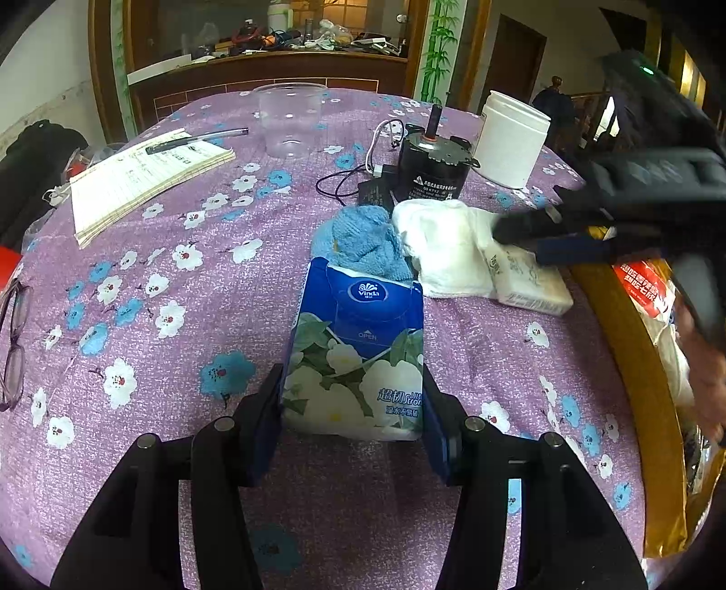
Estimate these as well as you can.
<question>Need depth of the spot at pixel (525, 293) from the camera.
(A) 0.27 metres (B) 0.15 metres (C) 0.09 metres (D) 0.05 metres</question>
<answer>B</answer>
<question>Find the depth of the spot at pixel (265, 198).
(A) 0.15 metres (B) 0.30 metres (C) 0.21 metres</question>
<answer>C</answer>
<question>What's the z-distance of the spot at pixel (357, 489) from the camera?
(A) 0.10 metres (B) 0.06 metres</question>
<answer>A</answer>
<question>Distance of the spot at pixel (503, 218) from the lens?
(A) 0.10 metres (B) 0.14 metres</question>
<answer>B</answer>
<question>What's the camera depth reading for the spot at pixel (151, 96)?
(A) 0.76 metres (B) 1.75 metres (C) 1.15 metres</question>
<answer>A</answer>
